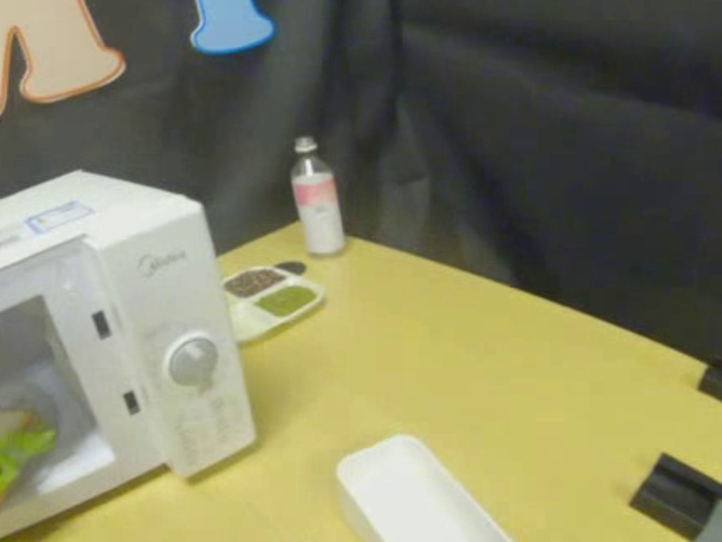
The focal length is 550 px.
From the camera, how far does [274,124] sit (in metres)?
0.866

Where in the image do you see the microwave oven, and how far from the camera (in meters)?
[2,278], 0.285 meters

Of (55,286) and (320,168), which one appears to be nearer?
(55,286)

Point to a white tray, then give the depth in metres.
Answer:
[425, 521], 0.334 metres

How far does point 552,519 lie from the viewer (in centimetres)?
36.4

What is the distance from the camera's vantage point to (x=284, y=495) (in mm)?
402

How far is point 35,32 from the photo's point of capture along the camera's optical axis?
21.44 inches

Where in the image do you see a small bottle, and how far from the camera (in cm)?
(315, 198), 76.5 cm

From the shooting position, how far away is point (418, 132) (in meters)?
1.120

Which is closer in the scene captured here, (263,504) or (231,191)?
(263,504)

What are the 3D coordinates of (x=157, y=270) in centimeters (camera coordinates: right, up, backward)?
(-13.4, 0.2, -33.8)

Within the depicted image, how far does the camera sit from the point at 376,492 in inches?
14.76

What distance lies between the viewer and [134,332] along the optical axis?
1.102 ft

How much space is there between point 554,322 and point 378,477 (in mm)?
336

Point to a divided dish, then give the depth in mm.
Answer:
[273, 295], 704 mm

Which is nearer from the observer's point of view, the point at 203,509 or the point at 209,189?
the point at 203,509

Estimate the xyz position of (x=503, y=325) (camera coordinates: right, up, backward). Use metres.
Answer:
(0.173, -0.064, -0.619)

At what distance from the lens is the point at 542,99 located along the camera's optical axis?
0.924m

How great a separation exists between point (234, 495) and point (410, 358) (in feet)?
0.831

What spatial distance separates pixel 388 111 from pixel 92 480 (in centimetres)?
94.0

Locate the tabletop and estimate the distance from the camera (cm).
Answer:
(537,395), 50.2 cm

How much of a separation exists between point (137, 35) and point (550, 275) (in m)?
0.903
